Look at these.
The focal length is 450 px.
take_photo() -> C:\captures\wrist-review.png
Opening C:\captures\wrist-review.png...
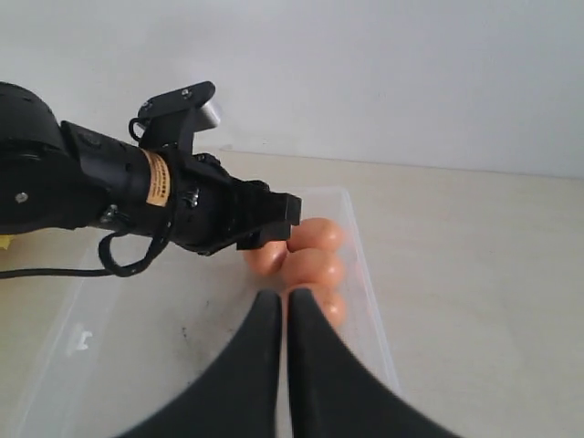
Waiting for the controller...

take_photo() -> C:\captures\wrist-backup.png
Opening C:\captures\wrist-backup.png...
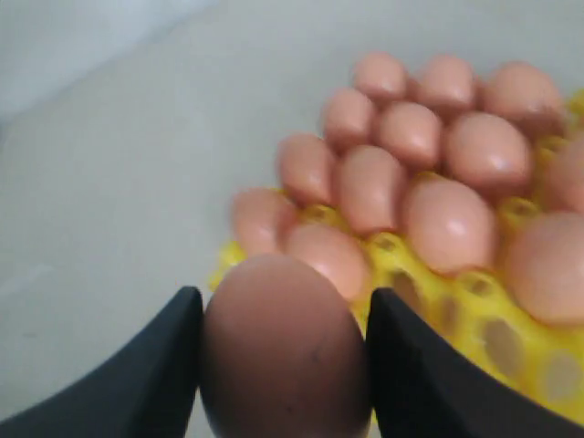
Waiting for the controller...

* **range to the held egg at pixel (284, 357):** 92 millimeters
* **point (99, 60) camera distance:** 704 millimeters
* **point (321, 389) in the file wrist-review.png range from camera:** 74 millimeters
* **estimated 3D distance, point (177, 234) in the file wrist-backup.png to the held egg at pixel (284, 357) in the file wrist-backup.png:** 316 millimeters
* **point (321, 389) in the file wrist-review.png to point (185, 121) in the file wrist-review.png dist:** 256 millimeters
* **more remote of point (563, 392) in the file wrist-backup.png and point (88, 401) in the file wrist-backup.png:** Point (563, 392) in the file wrist-backup.png
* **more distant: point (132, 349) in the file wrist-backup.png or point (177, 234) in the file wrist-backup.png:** Point (177, 234) in the file wrist-backup.png
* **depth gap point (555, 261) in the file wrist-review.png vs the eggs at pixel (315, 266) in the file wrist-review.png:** 64 millimeters
